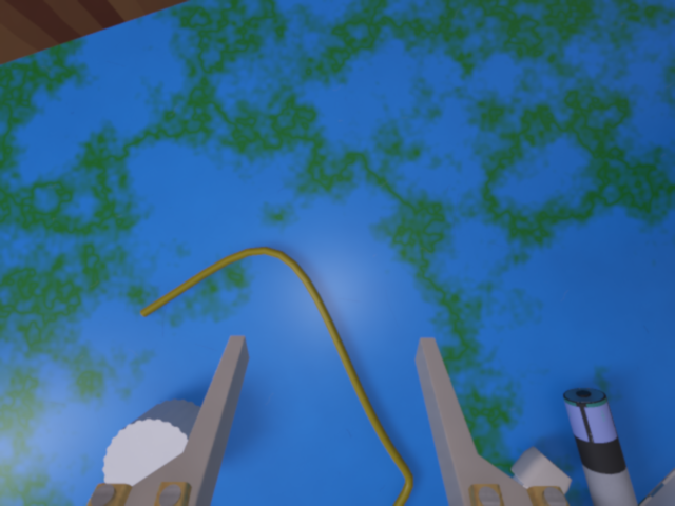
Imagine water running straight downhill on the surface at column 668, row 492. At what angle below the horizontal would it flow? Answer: 90 deg
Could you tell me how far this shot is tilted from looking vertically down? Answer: 3 deg
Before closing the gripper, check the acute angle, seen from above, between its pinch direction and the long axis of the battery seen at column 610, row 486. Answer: 75 deg
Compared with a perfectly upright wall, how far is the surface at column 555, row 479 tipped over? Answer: 85 deg
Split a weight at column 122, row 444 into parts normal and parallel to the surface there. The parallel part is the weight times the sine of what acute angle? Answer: 0 deg
